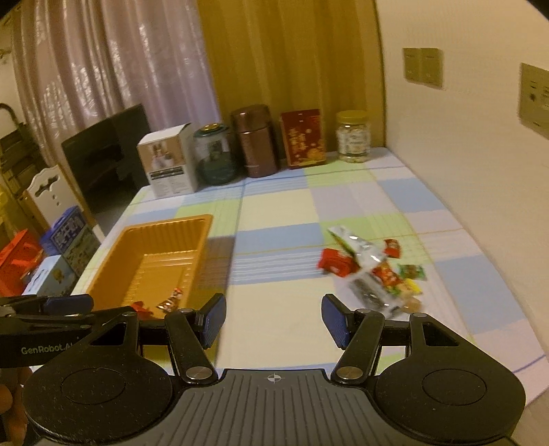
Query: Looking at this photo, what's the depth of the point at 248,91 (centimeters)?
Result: The camera sees the point at 248,91 at a depth of 65.7 cm.
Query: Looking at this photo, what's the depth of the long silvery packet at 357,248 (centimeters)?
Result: The camera sees the long silvery packet at 357,248 at a depth of 40.1 cm.
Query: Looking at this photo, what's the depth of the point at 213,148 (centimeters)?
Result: The camera sees the point at 213,148 at a depth of 66.2 cm.
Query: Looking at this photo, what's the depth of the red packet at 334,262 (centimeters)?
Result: The camera sees the red packet at 334,262 at a depth of 38.8 cm.
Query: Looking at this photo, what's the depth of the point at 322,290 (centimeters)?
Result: The camera sees the point at 322,290 at a depth of 37.6 cm.
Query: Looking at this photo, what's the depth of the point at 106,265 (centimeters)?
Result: The camera sees the point at 106,265 at a depth of 41.0 cm.
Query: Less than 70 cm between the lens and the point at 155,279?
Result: Yes.
